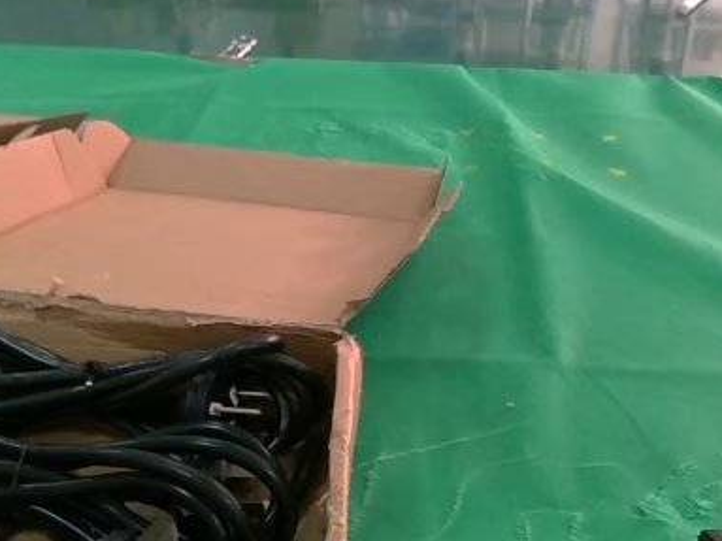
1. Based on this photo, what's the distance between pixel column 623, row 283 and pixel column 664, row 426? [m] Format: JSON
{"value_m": 0.108}
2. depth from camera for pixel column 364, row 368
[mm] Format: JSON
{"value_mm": 358}
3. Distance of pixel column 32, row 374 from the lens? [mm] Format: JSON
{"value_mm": 315}
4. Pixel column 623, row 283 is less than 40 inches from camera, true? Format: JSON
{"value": true}
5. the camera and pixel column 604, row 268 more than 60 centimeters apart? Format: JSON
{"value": false}
